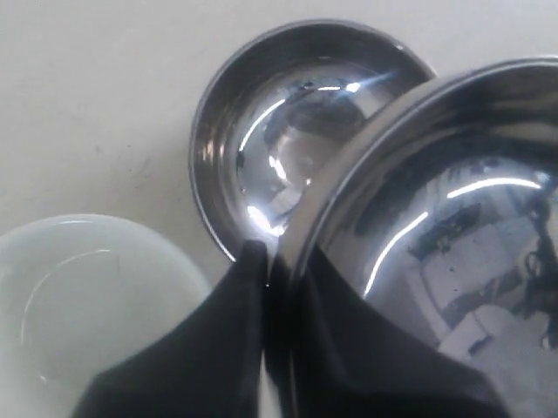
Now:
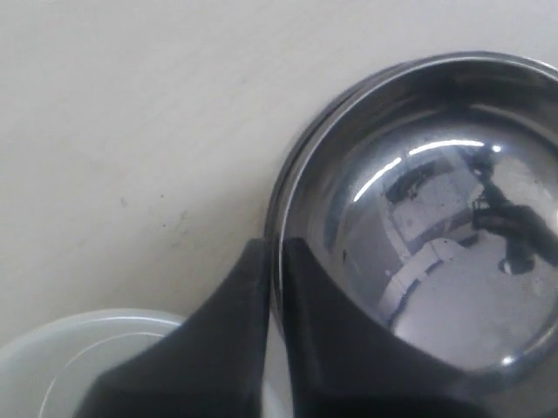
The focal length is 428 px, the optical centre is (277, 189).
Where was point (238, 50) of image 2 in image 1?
[194, 31]
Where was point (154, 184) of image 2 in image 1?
[123, 136]
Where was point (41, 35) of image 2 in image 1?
[36, 14]
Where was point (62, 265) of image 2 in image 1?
[46, 197]
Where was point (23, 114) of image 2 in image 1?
[20, 76]
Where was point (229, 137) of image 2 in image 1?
[185, 101]
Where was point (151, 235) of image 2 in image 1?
[119, 177]
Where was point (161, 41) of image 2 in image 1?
[132, 22]
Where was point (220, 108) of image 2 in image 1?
[178, 77]
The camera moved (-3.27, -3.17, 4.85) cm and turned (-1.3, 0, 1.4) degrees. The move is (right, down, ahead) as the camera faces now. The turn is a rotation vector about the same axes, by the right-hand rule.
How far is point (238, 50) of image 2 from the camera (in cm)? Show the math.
Same point in image 1: (194, 31)
Lens distortion: small
Corrected for the turn = (194, 31) rotated by (1.3, 0, -1.4) degrees = (189, 22)
Shift in x = 189 − 238 = -49 px
Pixels from centre = 189 − 277 = -88 px
Depth = (focal length × move right − pixels from centre × move ahead) ÷ shift = (428 × (-3.27) − (-88) × 4.85) ÷ (-49) = (-1399.56 − (-426.8)) ÷ (-49) = -972.76 ÷ (-49) = 19.9 cm
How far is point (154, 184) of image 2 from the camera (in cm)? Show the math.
Same point in image 1: (123, 136)
Lens distortion: small
Corrected for the turn = (123, 136) rotated by (1.3, 0, -1.4) degrees = (121, 130)
Shift in y = 130 − 184 = -54 px
Pixels from centre = 130 − 189 = -59 px
Depth = (focal length × move down − pixels from centre × move ahead) ÷ shift = (428 × (-3.17) − (-59) × 4.85) ÷ (-54) = (-1356.76 − (-286.15)) ÷ (-54) = -1070.61 ÷ (-54) = 19.8 cm
